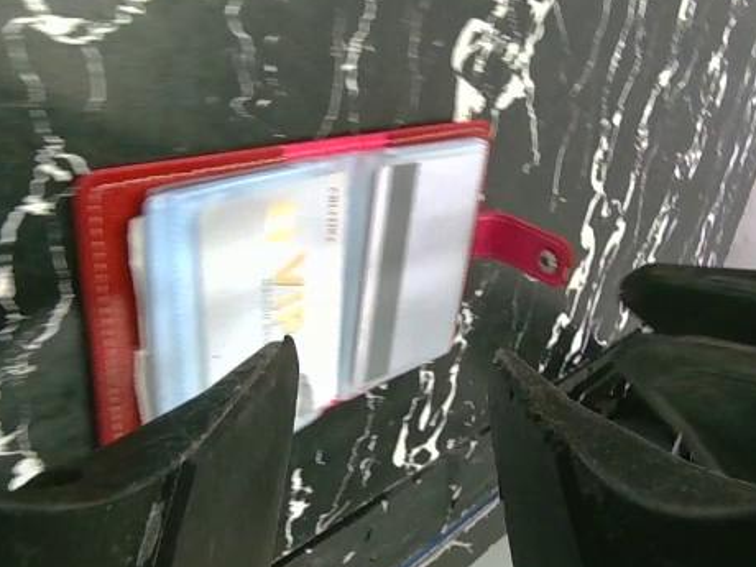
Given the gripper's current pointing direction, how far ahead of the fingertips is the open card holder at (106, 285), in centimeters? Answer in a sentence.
The open card holder at (106, 285) lies ahead of the gripper tips, along the gripper axis, by 1.5 cm.

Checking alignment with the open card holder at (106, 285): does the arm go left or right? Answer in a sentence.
To bring the tool in line with the open card holder at (106, 285), nudge it left.

